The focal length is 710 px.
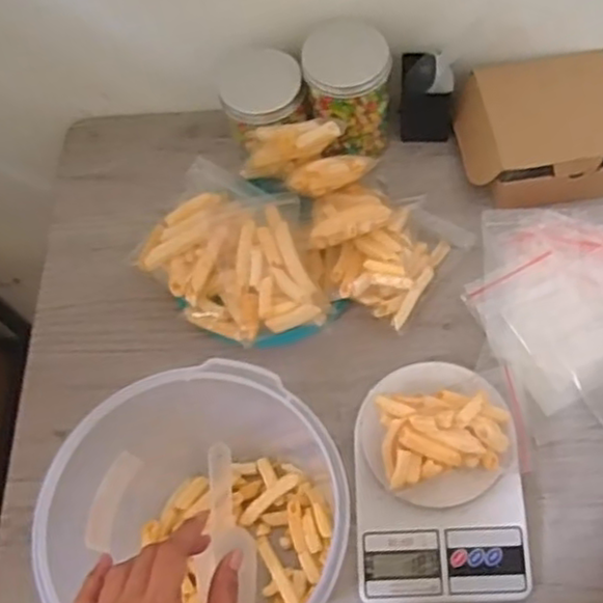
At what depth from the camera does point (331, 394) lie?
704 millimetres

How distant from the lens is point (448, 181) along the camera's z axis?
823mm

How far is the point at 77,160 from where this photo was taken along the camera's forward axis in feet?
2.884

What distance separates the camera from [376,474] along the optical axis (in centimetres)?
63.2

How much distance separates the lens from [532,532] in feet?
2.046

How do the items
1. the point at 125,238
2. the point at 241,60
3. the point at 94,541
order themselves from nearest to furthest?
the point at 94,541, the point at 241,60, the point at 125,238

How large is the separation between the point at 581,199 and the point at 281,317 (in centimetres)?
34.1

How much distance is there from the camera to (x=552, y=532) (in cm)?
62.1

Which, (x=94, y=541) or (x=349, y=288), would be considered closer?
(x=94, y=541)

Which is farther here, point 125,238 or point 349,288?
point 125,238

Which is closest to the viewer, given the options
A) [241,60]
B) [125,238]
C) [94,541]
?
[94,541]

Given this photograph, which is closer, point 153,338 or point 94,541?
point 94,541

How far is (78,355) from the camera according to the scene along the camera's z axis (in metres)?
0.766

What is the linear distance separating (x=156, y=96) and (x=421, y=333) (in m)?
0.407

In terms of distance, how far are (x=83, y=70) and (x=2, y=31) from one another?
0.278ft

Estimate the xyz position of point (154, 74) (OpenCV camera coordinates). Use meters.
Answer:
(-0.161, -0.250, 0.812)

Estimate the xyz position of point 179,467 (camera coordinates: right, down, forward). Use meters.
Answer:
(-0.118, 0.163, 0.696)

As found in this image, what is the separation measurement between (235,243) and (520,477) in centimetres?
35.5

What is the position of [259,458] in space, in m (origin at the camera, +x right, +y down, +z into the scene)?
(-0.039, 0.151, 0.678)

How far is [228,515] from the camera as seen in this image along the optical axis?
638mm

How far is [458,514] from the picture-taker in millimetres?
618

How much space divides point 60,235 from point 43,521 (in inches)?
16.47

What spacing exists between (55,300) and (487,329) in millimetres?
467
